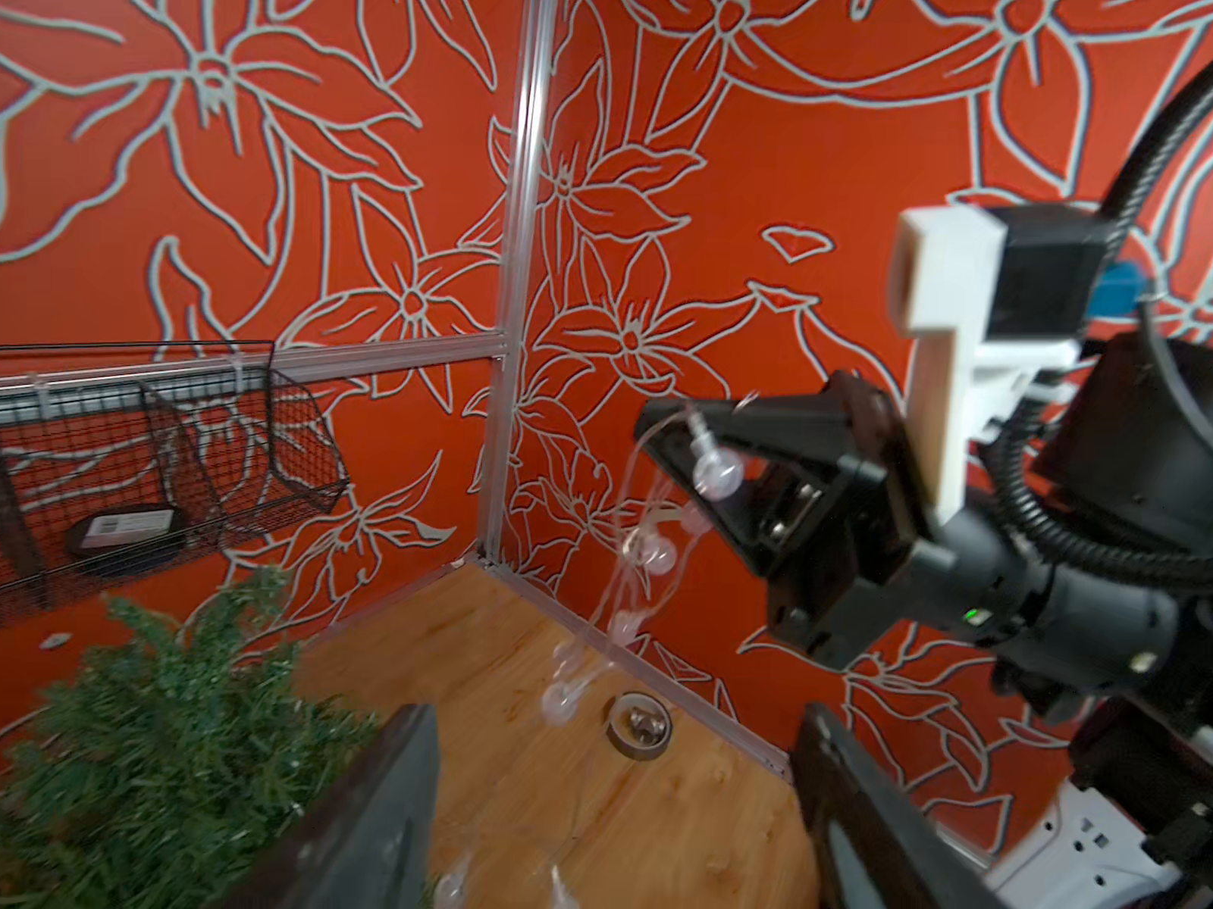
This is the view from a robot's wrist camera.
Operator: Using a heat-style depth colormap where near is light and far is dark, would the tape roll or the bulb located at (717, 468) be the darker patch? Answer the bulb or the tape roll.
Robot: The tape roll.
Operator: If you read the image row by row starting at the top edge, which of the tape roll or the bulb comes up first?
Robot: The bulb.
